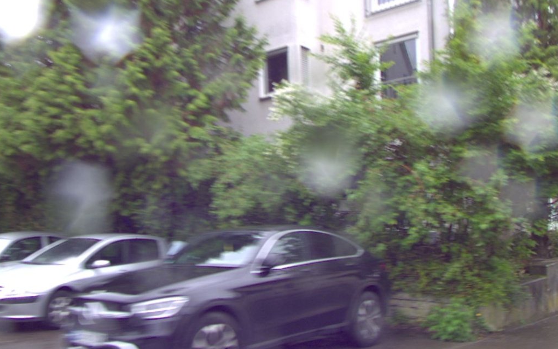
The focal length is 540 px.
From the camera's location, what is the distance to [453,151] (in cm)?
832

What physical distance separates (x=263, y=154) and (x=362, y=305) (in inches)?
140

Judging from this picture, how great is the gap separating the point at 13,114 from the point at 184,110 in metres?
3.96

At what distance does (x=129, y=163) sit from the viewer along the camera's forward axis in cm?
1140

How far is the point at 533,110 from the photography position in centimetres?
866

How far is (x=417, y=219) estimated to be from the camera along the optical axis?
7752mm

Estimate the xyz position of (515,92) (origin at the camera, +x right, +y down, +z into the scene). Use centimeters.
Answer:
(318, -105, 792)

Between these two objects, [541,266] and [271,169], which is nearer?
[271,169]

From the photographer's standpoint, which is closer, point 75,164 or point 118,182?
point 118,182

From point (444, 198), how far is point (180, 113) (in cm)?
540

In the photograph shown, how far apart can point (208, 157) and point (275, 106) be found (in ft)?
10.1

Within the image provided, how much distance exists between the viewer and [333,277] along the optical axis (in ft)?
21.6

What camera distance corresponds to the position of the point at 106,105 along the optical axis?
10.1m

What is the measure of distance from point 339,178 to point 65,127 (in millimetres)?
5826

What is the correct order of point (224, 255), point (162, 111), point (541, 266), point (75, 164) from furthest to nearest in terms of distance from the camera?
1. point (75, 164)
2. point (162, 111)
3. point (541, 266)
4. point (224, 255)

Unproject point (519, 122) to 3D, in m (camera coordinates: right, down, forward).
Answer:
(3.36, -0.68, 8.20)

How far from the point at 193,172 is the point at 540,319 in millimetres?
6480

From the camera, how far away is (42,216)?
47.7 feet

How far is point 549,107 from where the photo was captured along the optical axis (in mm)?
7900

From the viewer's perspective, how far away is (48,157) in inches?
448

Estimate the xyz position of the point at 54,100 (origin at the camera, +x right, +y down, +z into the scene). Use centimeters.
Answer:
(-469, -149, 1107)

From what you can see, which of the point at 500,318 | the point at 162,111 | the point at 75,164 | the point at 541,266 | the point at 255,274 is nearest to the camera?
the point at 255,274

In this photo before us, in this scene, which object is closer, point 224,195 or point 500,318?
point 500,318
